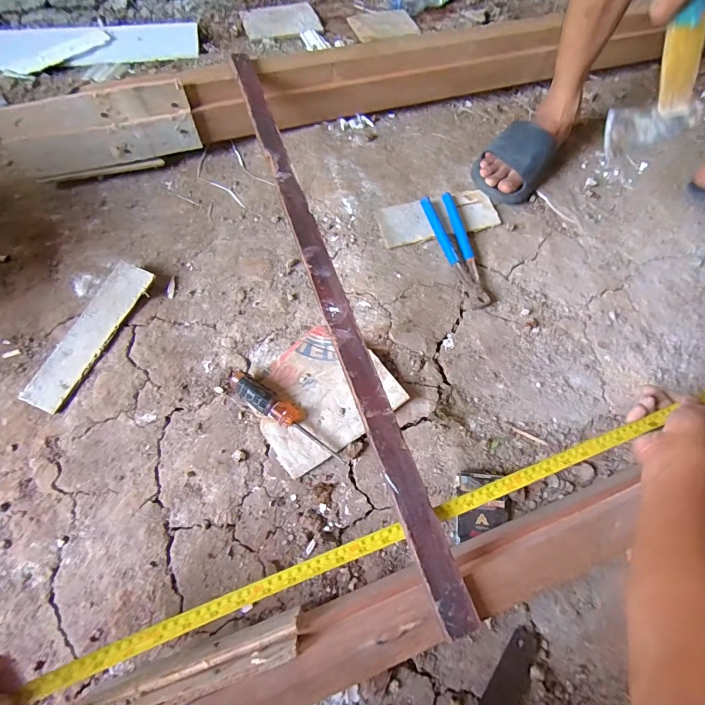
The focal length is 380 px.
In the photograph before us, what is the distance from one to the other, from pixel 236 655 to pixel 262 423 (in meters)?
0.259

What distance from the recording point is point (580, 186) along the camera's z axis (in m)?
0.783

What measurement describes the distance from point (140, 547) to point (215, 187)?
61.0 centimetres

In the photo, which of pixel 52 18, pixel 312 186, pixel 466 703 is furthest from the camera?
pixel 52 18

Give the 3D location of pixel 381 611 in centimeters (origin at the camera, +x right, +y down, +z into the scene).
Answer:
(2.9, 26.1, 38.7)

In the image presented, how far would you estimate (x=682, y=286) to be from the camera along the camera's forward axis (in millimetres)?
686

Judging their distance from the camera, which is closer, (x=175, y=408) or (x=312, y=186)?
(x=175, y=408)

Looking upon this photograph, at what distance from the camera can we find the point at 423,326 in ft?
2.047

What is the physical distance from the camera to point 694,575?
287 millimetres

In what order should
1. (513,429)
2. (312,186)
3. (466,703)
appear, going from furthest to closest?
(312,186) → (513,429) → (466,703)

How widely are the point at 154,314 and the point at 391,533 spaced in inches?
18.80

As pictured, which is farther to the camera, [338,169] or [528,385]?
[338,169]

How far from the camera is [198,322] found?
0.615 m

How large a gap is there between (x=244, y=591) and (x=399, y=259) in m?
0.535

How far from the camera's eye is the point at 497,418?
0.587m

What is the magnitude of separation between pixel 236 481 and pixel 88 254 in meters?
0.462

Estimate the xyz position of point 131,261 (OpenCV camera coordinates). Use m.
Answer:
(-0.370, -0.153, 0.643)

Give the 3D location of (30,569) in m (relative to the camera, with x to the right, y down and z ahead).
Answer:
(-0.394, 0.266, 0.470)

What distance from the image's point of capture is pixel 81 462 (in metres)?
0.516

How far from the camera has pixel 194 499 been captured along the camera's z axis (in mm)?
508

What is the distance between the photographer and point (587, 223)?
0.737 meters

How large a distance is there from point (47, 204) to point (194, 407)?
0.471 meters

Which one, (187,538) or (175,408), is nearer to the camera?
(187,538)
